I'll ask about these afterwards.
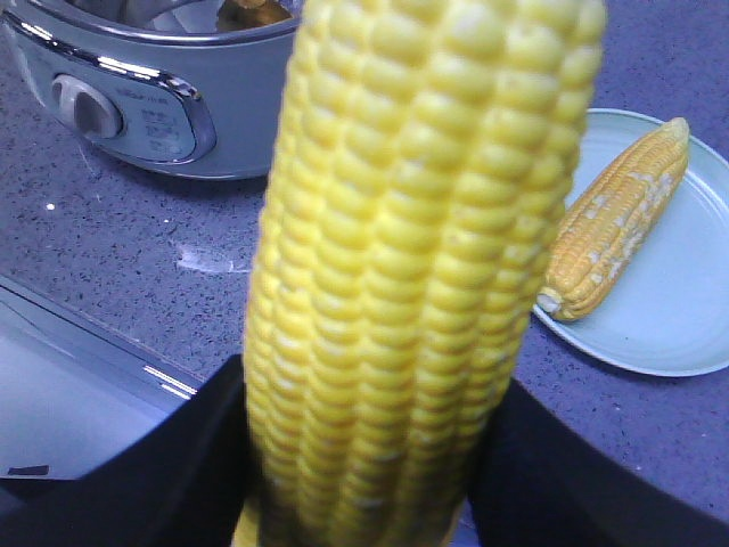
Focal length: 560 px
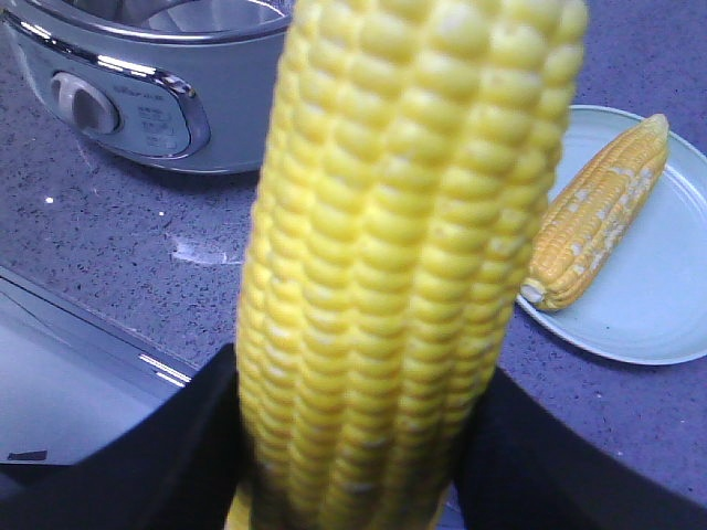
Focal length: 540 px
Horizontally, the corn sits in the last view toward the right.
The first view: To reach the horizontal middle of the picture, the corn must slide left.
